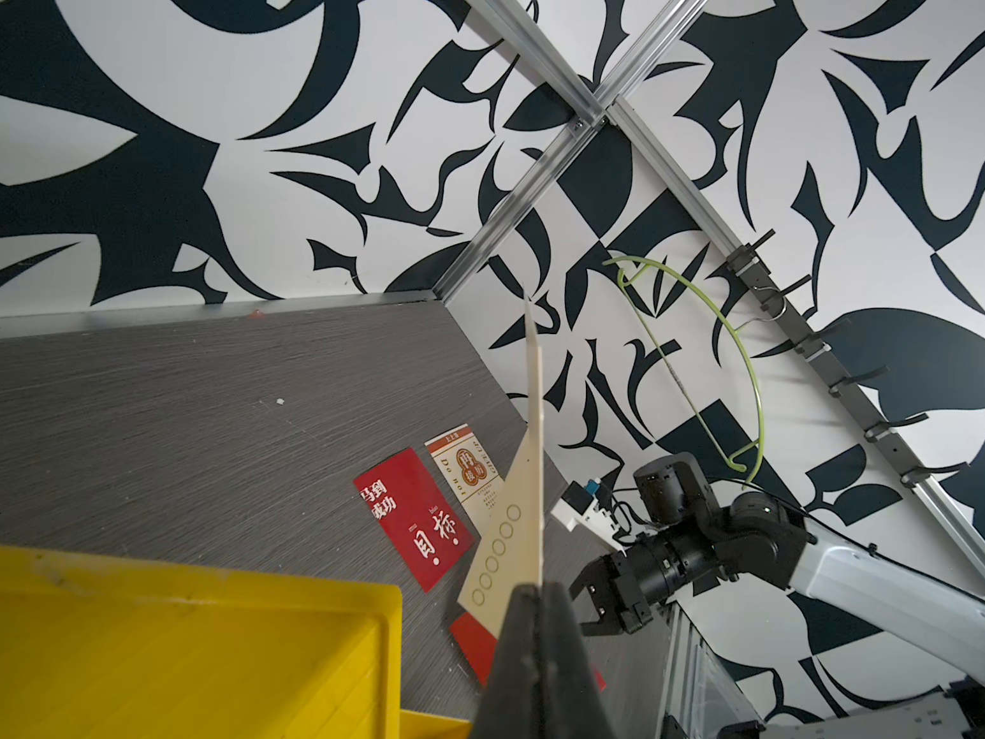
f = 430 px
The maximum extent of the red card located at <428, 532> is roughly 14.3 cm.
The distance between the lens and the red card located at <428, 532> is 51.4 cm.
